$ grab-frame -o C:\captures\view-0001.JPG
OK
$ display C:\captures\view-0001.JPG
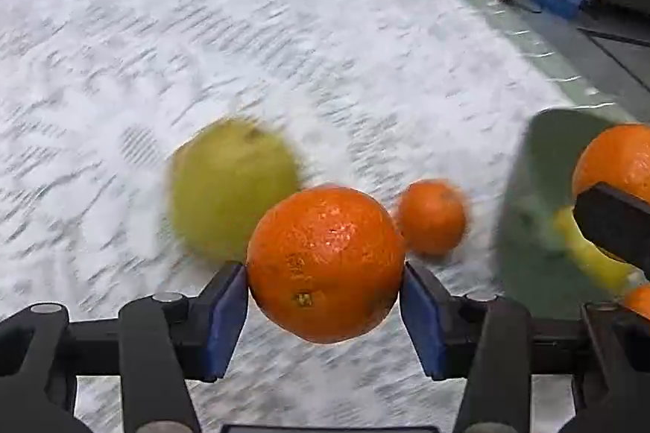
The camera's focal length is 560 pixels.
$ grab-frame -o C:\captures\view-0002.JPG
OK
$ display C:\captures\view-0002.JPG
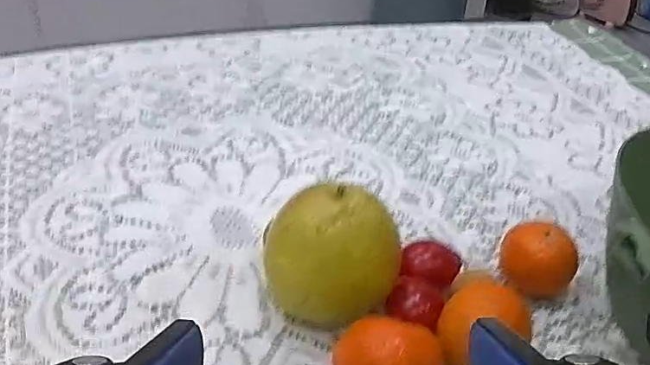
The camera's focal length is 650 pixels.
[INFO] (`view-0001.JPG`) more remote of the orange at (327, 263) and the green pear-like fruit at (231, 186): The green pear-like fruit
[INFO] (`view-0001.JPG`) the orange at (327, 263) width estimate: 4 centimeters
